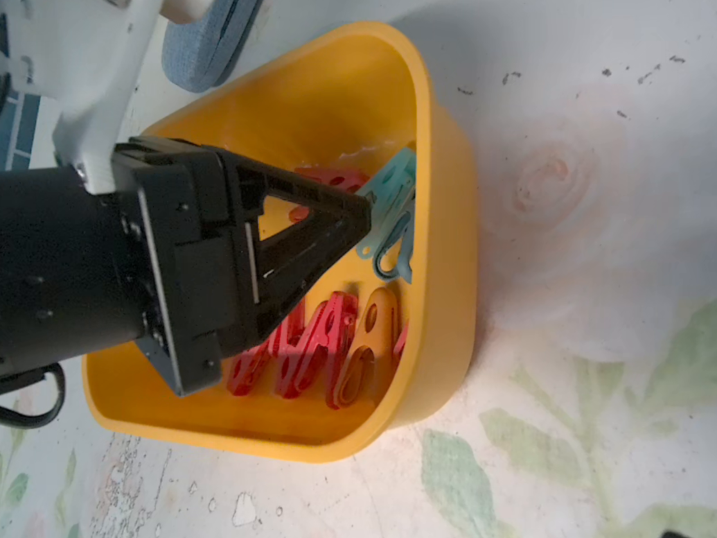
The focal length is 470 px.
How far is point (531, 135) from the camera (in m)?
0.216
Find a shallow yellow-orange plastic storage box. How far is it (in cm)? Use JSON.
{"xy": [337, 104], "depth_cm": 24.0}
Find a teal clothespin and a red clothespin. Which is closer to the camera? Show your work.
Teal clothespin: pixel (387, 188), depth ≈ 21.6 cm
Red clothespin: pixel (323, 346), depth ≈ 25.6 cm
Depths: 21.6 < 25.6
Closer: teal clothespin
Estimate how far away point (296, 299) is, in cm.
18.2
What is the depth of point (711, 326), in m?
0.166
